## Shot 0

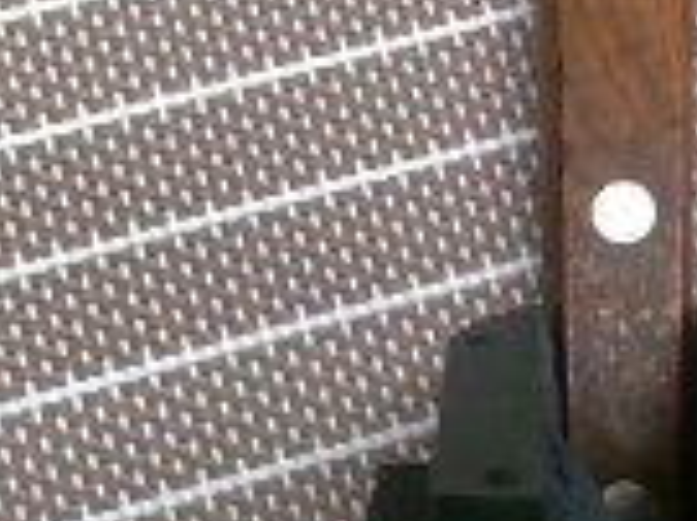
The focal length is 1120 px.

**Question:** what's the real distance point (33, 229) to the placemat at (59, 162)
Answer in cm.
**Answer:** Roughly 0.7 cm in a straight line.

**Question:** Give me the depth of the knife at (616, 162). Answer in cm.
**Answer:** That's 9.4 cm.

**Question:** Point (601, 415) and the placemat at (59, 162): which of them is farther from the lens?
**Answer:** The placemat at (59, 162).

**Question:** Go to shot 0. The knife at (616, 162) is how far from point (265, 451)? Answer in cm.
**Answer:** They're about 4.3 cm apart.

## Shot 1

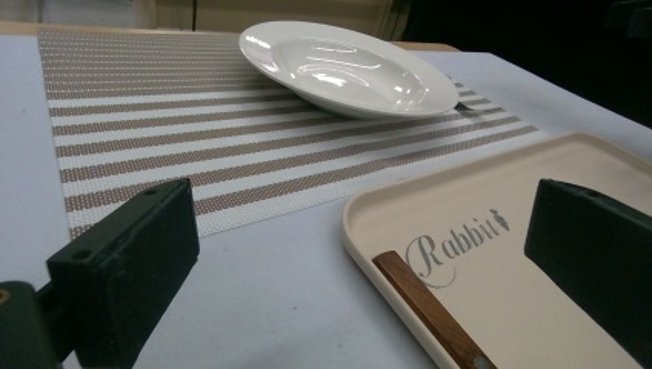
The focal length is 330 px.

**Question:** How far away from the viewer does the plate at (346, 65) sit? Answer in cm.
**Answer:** Its depth is about 38.3 cm.

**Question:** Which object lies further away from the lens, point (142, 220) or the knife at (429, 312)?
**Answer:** The farther one is the knife at (429, 312).

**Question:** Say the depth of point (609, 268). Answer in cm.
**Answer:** The camera is 7.3 cm from point (609, 268).

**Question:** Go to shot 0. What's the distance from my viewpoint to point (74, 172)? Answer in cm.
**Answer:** About 11.7 cm from the camera.

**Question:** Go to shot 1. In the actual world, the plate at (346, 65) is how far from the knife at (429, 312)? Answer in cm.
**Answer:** Around 30.8 cm, point to point.

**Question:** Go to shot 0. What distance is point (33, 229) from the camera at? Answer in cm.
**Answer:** 11.6 cm, roughly.

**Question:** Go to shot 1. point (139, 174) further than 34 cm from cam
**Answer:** No

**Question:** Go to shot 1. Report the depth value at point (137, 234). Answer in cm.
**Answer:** About 6.4 cm.

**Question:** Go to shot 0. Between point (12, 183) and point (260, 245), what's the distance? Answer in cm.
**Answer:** 2.5 cm

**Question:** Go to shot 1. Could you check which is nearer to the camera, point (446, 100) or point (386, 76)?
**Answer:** That's point (446, 100).

